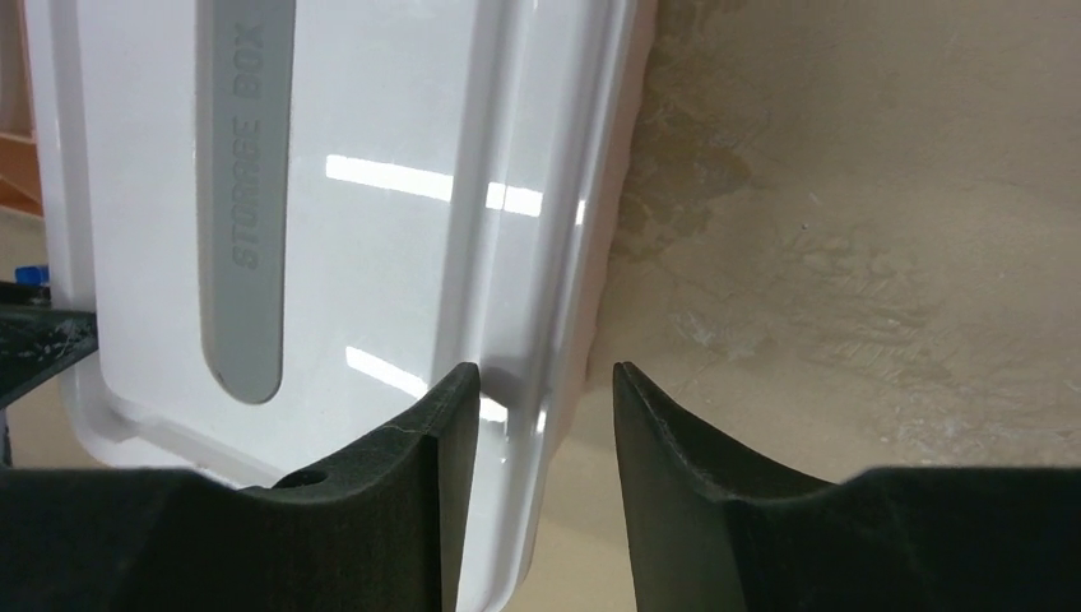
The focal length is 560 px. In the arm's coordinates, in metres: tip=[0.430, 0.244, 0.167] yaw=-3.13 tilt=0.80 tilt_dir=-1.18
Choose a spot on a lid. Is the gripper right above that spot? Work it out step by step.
Lid: pixel (324, 160)
Where the gripper would land: (549, 368)
Offset right in the picture: about -0.068 m
Offset up in the picture: about 0.058 m
Picture right, in the arm's axes = (cos(yaw), sin(yaw)) = (cos(-3.13), sin(-3.13)) = (-1.000, -0.012)
Picture up, in the arm's axes = (-sin(yaw), cos(yaw)) = (0.012, -1.000)
Move = offset right * picture right + offset up * picture up = -0.068 * (-1.000, -0.012) + 0.058 * (0.012, -1.000) = (0.069, -0.057) m
Goal = tip + move = (0.430, 0.244) + (0.069, -0.057) = (0.499, 0.187) m
Length of the move = sqrt(0.069^2 + (-0.057)^2) = 0.089 m
Lined up (within 0.02 m)? 0.089 >= 0.02, so no
